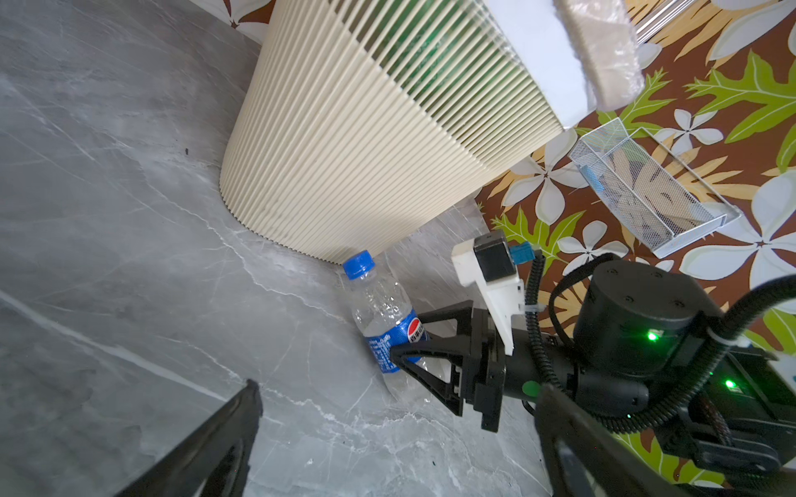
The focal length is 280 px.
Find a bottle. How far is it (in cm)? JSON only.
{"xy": [385, 316], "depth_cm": 27.6}
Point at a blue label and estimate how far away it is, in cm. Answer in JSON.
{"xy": [410, 332], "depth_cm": 27.6}
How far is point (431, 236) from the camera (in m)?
0.54
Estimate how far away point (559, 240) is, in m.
0.75
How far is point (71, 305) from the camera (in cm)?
17.2
